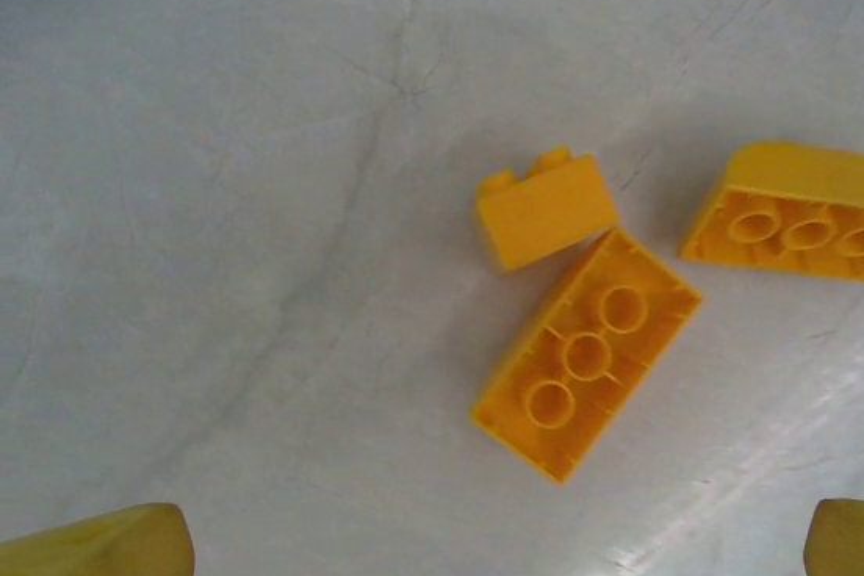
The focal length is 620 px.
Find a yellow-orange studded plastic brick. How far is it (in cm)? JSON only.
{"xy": [799, 208], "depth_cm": 16.2}
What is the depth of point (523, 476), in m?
0.18
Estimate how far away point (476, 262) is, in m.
0.18
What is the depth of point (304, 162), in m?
0.17
